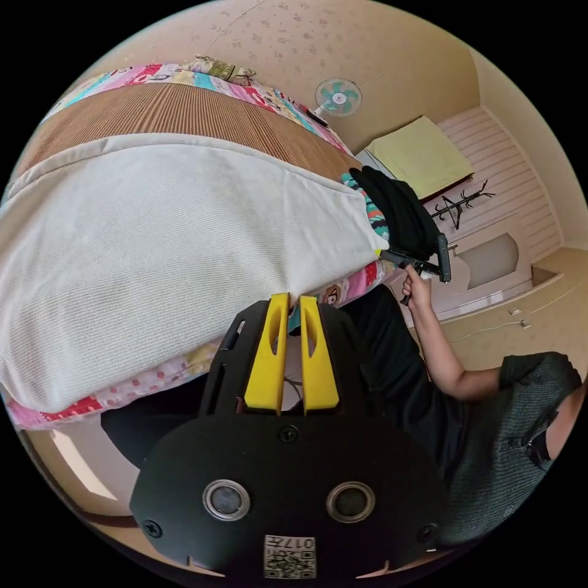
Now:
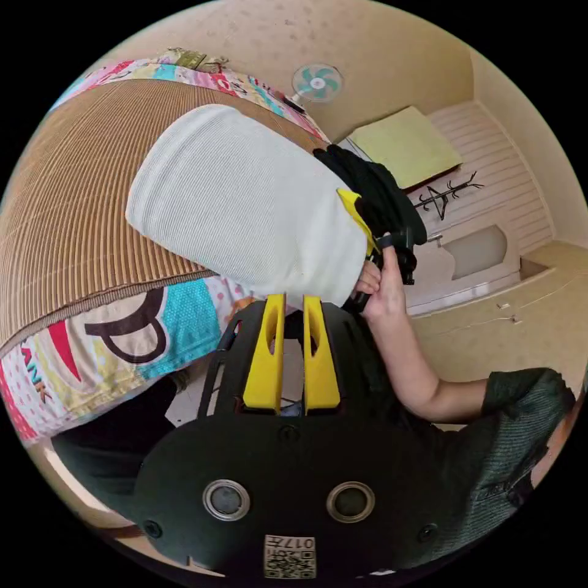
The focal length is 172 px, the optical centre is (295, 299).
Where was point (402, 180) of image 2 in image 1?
[419, 191]
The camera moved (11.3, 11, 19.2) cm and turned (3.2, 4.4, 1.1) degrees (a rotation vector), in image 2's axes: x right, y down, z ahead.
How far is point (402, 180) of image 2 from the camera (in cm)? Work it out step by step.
Match in image 1: (419, 191)
Lens distortion: too large to triangulate
Estimated depth ≈ 129.8 cm
